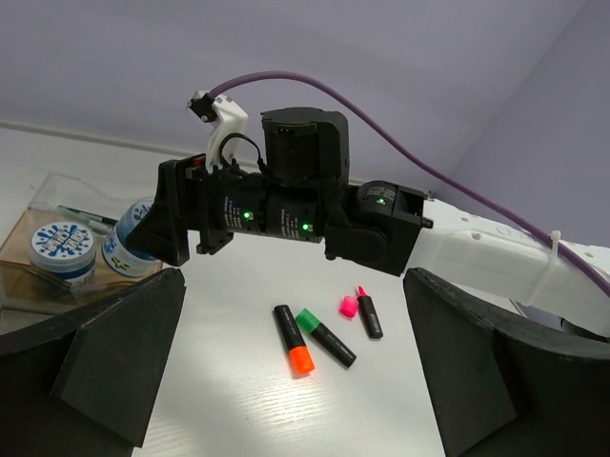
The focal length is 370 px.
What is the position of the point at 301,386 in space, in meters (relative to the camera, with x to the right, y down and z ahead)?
(-0.008, 0.199, 0.486)

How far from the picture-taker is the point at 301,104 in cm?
76.9

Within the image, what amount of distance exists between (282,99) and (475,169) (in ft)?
1.902

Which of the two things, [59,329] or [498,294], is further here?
[498,294]

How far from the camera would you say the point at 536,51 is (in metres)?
0.848

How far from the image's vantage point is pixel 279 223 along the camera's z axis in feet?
1.099

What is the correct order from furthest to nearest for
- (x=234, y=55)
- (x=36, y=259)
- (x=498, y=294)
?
(x=234, y=55), (x=36, y=259), (x=498, y=294)

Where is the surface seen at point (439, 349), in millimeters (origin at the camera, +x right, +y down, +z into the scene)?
(40, 35, 114)

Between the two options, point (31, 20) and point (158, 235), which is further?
point (31, 20)

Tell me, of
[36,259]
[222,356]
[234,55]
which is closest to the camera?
[36,259]

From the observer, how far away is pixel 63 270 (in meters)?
0.395

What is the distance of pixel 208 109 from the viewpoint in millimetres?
335

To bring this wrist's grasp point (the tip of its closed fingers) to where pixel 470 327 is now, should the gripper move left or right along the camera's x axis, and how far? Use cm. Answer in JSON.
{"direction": "right", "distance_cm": 4.6}

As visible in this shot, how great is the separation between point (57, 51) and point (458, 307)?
0.703 m

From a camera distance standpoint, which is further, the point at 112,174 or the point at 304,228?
the point at 112,174

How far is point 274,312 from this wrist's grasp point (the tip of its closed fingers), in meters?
0.415

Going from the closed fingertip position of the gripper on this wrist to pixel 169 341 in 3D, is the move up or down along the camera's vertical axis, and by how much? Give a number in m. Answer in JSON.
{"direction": "down", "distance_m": 0.023}

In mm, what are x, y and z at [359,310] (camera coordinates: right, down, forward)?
(88, 129, 627)

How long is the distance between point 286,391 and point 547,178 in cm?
76.2

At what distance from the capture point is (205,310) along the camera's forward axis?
0.505 metres

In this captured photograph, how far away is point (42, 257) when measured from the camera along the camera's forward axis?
15.13 inches

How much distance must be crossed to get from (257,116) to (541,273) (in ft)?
1.992

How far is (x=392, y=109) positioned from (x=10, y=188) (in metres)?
0.727

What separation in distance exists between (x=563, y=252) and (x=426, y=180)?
31.51 inches

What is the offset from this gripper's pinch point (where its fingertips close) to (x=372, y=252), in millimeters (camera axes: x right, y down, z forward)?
(60, -1, 162)

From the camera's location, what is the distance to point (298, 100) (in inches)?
30.00

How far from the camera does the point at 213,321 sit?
0.499 m
